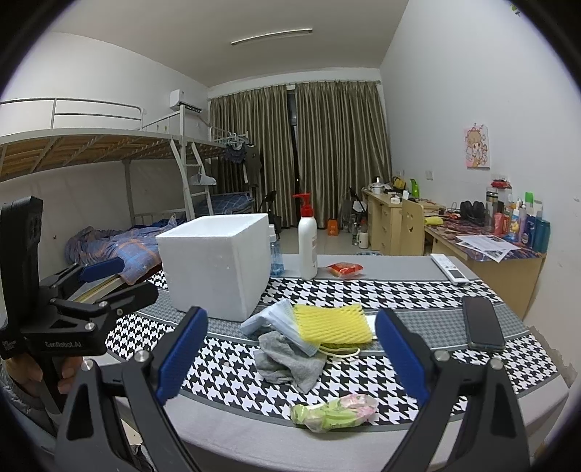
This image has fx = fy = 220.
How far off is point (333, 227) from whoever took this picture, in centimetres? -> 351.0 centimetres
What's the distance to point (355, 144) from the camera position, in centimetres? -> 345.8 centimetres
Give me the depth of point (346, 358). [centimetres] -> 27.9 centimetres
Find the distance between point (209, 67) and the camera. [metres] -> 2.732 metres
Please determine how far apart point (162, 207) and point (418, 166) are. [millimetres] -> 3471 millimetres
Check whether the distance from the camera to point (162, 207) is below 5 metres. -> Yes
